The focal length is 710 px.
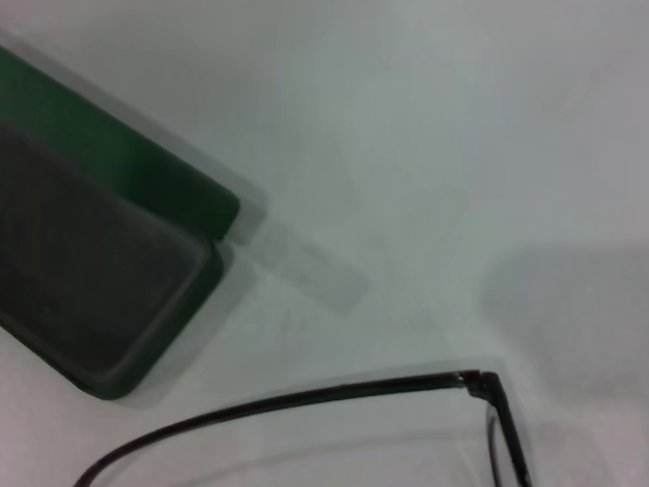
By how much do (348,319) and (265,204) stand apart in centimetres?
5.9

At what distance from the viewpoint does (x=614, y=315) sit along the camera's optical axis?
0.826ft

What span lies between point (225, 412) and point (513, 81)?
0.175 meters

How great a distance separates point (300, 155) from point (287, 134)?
0.46 inches

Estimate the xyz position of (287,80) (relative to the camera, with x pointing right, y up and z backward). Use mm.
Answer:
(-16, 70, -305)

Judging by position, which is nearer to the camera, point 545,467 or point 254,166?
point 545,467

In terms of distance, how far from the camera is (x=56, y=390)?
0.259 metres

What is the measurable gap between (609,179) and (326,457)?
0.491 ft

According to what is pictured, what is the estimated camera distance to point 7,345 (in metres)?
0.267

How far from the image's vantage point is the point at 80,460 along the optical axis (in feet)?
0.813

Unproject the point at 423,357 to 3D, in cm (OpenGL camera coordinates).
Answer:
(3.5, -4.1, -25.2)

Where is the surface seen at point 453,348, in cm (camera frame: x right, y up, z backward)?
(4.6, -3.8, -25.2)

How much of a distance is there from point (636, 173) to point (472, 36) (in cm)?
8.9

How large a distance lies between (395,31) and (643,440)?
190 millimetres

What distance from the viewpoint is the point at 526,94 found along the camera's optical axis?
0.291 m

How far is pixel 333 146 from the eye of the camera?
11.42 inches

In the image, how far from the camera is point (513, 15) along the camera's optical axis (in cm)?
30.7

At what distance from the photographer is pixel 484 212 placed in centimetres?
27.3

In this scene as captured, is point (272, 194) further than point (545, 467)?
Yes

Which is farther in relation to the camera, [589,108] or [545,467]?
[589,108]

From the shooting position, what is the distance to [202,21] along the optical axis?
322 millimetres
